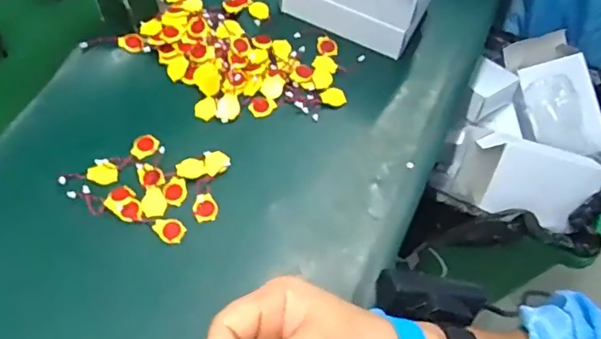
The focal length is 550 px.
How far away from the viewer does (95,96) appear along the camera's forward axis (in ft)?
1.685

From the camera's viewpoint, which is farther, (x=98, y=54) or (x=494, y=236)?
(x=494, y=236)

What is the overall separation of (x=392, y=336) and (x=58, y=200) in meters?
0.298

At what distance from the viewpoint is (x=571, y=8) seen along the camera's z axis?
0.859 meters

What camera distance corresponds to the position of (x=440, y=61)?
0.560 metres

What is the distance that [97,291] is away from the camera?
432mm

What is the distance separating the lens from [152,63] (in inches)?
21.24

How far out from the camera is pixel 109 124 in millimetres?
502

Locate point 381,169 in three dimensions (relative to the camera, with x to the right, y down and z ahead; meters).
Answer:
(0.075, 0.000, 0.506)

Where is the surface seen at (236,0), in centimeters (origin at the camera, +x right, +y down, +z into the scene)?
(-6.9, -18.1, 59.0)

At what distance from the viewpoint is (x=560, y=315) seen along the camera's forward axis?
35.9 cm

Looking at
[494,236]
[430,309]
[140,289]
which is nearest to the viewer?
[430,309]

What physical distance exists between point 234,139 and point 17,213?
7.46 inches

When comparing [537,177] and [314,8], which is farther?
[537,177]

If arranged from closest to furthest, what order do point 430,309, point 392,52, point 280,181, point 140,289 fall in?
point 430,309 → point 140,289 → point 280,181 → point 392,52

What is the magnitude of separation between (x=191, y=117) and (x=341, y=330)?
28.4 centimetres

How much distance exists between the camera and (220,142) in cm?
50.1

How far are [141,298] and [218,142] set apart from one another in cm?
15.1

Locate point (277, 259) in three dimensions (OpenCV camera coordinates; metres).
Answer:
(-0.020, 0.076, 0.465)

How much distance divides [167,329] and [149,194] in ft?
0.374

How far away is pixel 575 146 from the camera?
71.2 centimetres

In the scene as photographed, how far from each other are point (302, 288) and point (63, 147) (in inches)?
10.94

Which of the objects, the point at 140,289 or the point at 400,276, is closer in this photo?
the point at 400,276
